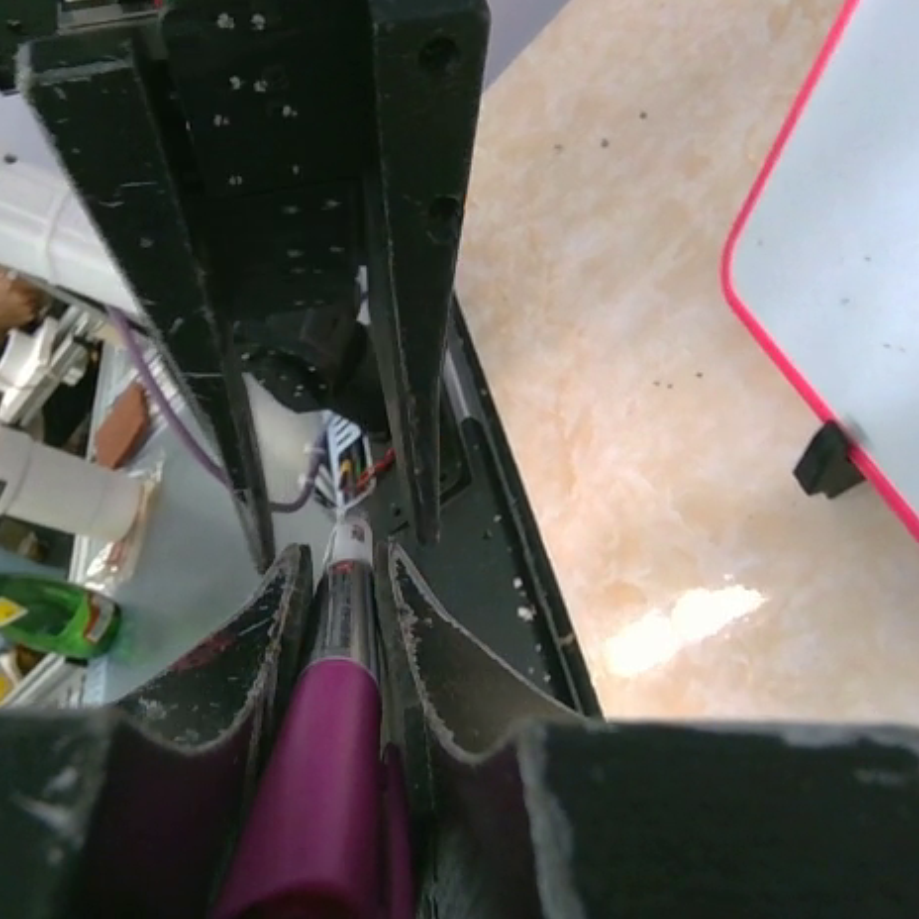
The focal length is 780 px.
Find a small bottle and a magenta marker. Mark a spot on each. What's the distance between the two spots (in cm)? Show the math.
Small bottle: pixel (58, 616), depth ≈ 73.7 cm
Magenta marker: pixel (309, 848), depth ≈ 6.5 cm
Difference in the image plane ≈ 31.5 cm
Depth difference = 73.7 - 6.5 = 67.2 cm
Total distance = sqrt(difference in the image plane^2 + depth difference^2) = sqrt(31.5^2 + 67.2^2) = 74.2 cm
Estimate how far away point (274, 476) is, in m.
0.661
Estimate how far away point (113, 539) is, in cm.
84.3
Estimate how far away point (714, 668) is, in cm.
31.9
